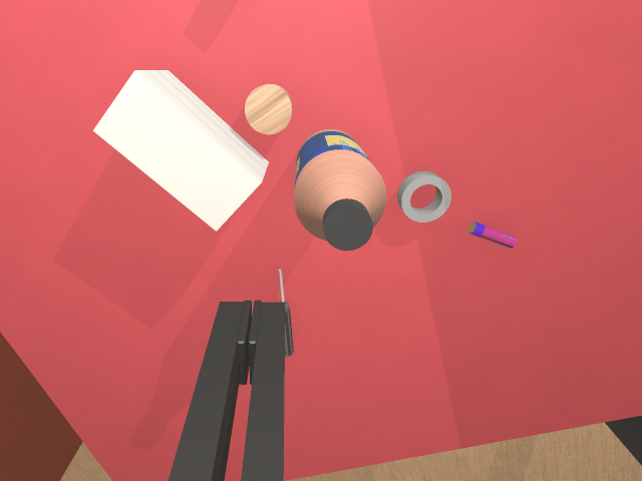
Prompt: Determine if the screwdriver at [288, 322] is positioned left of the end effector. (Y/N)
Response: N

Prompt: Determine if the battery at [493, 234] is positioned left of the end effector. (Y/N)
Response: N

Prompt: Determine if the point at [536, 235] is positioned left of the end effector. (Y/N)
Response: N

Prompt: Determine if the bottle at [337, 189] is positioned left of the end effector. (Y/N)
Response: N

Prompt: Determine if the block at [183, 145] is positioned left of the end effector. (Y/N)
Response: Y

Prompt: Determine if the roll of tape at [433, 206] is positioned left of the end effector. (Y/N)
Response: N

